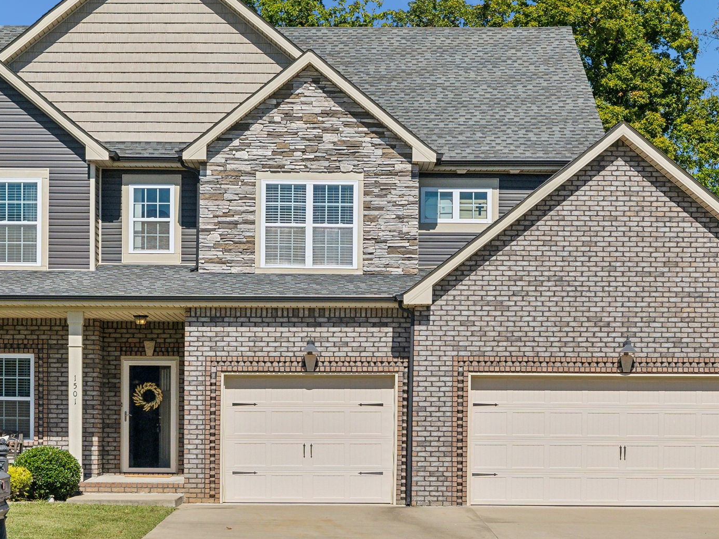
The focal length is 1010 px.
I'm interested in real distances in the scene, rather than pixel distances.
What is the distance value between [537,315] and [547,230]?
4.66 ft

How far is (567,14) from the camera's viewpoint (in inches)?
1318

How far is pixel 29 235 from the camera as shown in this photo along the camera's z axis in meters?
18.4

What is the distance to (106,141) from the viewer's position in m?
19.5

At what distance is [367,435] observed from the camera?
17308mm

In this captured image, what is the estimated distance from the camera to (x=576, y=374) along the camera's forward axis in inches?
668

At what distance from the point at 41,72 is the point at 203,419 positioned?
7.89 metres

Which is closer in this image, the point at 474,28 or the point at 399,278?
the point at 399,278

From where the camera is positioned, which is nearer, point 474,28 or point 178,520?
point 178,520

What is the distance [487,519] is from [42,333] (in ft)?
28.9

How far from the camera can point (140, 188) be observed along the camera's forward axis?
1924 centimetres

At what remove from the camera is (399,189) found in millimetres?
18280

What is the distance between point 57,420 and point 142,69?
6.97 m

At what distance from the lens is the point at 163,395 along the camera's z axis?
759 inches

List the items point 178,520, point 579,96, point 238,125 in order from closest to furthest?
point 178,520 → point 238,125 → point 579,96

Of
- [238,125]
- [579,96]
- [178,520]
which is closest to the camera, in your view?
[178,520]

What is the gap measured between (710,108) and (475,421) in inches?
866

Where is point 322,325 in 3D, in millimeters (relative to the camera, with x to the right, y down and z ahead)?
(-636, 942, 17202)

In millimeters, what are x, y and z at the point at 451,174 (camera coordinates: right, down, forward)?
(1771, -1835, 19492)

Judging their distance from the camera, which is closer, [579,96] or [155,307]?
[155,307]

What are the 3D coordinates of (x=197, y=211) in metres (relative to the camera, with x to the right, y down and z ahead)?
(-3.05, -1.08, 18.91)

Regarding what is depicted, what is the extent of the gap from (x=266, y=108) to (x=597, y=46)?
61.9 feet

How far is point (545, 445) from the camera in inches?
675
